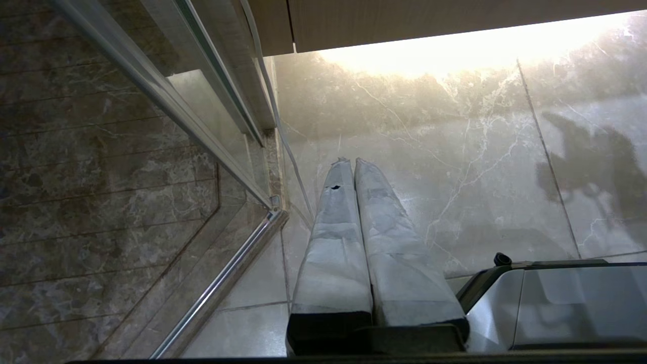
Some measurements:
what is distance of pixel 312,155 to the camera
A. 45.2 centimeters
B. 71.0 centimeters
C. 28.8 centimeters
B. 71.0 centimeters

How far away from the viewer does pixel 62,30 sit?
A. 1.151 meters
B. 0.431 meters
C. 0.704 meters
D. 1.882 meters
C. 0.704 meters

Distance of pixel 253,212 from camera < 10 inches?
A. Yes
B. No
B. No

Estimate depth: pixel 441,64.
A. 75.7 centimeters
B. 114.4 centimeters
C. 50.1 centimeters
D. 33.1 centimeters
A. 75.7 centimeters

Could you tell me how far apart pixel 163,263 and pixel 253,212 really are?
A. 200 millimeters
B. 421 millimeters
A. 200 millimeters

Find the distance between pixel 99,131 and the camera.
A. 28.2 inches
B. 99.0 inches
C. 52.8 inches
A. 28.2 inches

